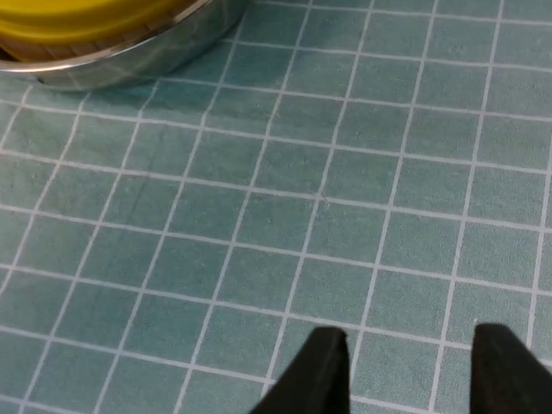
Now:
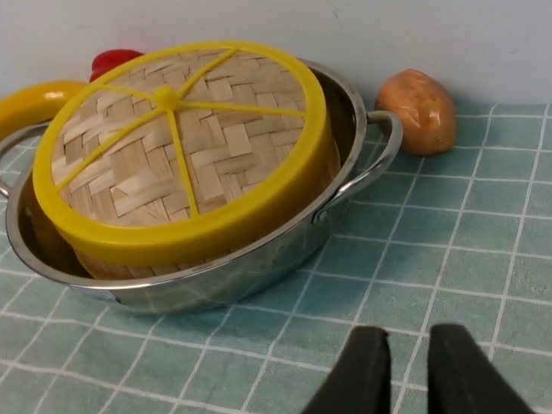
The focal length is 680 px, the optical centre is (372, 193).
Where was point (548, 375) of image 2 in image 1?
[461, 130]
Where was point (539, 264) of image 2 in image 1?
[456, 24]
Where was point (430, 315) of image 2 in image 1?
[353, 83]
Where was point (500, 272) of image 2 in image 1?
[419, 34]
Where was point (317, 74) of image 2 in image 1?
out of view
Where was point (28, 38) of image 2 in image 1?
out of view
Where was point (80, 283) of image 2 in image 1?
out of view
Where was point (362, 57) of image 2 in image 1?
out of view
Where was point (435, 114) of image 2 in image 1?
out of view
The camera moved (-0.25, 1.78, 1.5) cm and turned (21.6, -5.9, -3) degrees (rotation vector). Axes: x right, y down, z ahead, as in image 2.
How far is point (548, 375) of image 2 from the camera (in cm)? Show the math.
In image 1: (461, 130)
Lens distortion: small
With the camera's turn undone = (461, 130) rotated by (-21.6, 5.9, 3) degrees = (536, 401)
Disparity in y = 401 − 375 = 26 px
Pixels from centre = 401 − 193 = 208 px
Depth = (focal length × move down − pixels from centre × move ahead) ÷ disparity = (680 × 1.78 − 208 × 1.5) ÷ 26 = (1210.4 − 312) ÷ 26 = 898.4 ÷ 26 = 34.6 cm
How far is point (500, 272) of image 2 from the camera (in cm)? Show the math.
In image 1: (419, 34)
Lens distortion: small
With the camera's turn undone = (419, 34) rotated by (-21.6, 5.9, 3) degrees = (491, 298)
Disparity in y = 298 − 272 = 26 px
Pixels from centre = 298 − 193 = 105 px
Depth = (focal length × move down − pixels from centre × move ahead) ÷ disparity = (680 × 1.78 − 105 × 1.5) ÷ 26 = (1210.4 − 157.5) ÷ 26 = 1052.9 ÷ 26 = 40.5 cm
